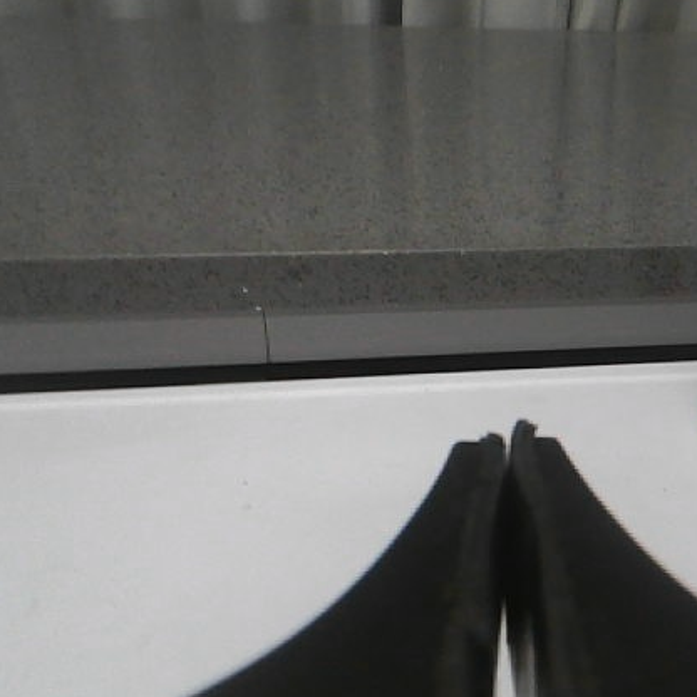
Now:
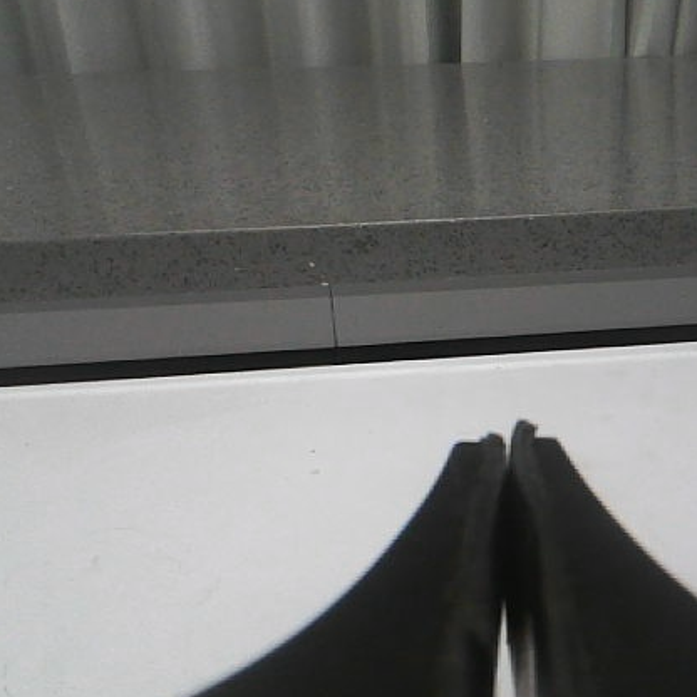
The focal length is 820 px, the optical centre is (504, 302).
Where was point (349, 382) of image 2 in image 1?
[280, 402]
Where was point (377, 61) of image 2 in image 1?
[316, 18]
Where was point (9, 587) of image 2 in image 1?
out of view
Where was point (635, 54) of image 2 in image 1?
[578, 27]
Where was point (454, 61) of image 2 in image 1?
[396, 23]
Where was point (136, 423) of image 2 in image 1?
[68, 443]
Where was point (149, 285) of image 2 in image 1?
[80, 306]
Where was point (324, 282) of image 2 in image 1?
[257, 306]
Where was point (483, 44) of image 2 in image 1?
[425, 9]
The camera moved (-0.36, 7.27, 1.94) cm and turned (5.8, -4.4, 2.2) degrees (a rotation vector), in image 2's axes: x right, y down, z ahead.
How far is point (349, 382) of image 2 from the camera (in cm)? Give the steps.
In image 1: (280, 402)
Lens distortion: small
With the camera's turn undone = (280, 402) rotated by (-5.8, 4.4, -2.2) degrees = (349, 492)
Parallax in y = 492 − 382 = 110 px
Pixels from centre = 492 − 302 = 190 px
Depth = (focal length × move down − pixels from centre × move ahead) / parallax = (820 × 7.27 − 190 × 1.94) / 110 = (5961.4 − 368.6) / 110 = 5592.8 / 110 = 50.8 cm
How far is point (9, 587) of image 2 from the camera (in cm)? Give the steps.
In image 1: out of view, so can't triangulate
Estimated depth ≈ 35.6 cm
